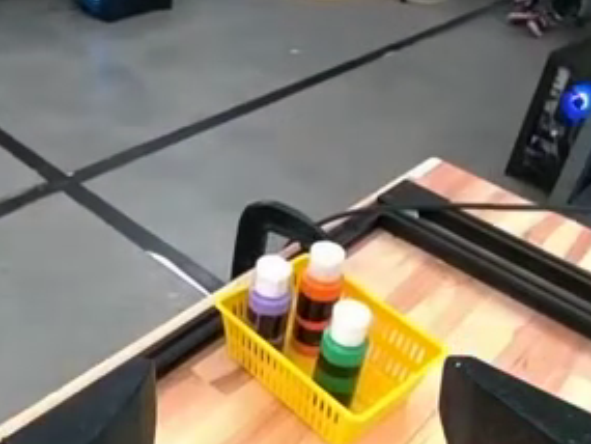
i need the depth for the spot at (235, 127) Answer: roughly 2.77 metres
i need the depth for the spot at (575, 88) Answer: roughly 2.41 metres
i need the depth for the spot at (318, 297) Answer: roughly 0.53 metres
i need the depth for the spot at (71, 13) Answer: roughly 3.61 metres
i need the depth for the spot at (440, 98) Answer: roughly 3.26 metres
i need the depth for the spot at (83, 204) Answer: roughly 2.19 metres
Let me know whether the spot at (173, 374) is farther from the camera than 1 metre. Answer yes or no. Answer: no
